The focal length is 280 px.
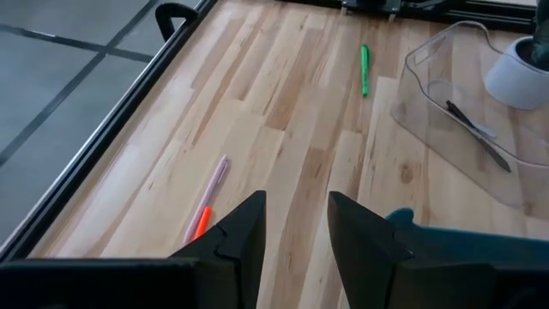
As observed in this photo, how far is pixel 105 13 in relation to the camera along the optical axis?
2346 millimetres

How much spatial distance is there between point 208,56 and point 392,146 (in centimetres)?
40.2

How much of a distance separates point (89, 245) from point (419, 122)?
0.528 metres

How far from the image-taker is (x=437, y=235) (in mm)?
280

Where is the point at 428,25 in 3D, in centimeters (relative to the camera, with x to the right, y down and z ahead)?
(33.8, -29.2, 61.1)

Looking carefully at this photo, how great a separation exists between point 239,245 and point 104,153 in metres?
0.470

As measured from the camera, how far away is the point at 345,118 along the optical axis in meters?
0.479

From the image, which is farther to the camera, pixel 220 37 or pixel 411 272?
pixel 220 37

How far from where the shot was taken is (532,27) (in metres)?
0.573

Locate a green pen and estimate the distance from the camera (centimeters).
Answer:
(364, 69), 53.0 centimeters

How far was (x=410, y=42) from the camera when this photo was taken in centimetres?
58.1

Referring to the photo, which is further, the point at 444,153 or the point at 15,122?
the point at 15,122

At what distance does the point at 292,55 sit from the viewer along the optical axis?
571mm

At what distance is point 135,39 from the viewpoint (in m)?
2.130

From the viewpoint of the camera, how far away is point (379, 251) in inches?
2.57

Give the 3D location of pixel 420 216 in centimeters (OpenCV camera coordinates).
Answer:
(19.9, 8.2, 38.1)

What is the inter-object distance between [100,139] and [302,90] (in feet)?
1.164

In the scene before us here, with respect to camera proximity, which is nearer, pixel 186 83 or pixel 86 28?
pixel 186 83
